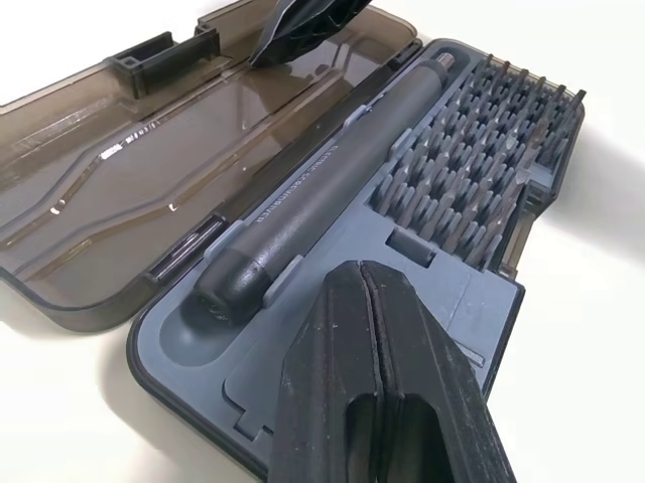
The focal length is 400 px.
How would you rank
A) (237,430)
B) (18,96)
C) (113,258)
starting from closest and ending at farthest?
(237,430)
(113,258)
(18,96)

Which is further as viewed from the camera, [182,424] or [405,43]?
[405,43]

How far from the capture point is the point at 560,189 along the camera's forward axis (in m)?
0.152

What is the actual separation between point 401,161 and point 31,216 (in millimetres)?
115

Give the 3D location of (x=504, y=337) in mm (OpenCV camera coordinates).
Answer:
(47, 24, 102)

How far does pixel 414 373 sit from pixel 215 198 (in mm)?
95

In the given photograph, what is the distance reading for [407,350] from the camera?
6.2cm

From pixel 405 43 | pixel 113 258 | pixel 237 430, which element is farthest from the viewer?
pixel 405 43

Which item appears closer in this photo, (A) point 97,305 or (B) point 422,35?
(A) point 97,305

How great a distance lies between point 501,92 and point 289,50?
0.095 meters

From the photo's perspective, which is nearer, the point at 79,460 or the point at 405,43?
the point at 79,460

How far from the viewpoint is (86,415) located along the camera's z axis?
3.59 inches

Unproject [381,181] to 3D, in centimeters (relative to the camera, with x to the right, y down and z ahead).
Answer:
(2.0, -2.1, 12.9)

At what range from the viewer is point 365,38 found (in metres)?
0.205

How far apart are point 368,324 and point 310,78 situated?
0.145 metres

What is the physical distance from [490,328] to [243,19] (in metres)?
0.181

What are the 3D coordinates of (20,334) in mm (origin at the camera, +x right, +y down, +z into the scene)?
(-74, 22, 98)

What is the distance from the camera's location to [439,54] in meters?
0.180

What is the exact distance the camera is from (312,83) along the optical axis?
179 mm

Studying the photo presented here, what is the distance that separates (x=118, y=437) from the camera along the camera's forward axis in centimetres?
8.9

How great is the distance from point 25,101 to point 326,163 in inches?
4.28

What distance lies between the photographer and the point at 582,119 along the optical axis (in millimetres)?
173

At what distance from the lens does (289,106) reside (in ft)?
0.552
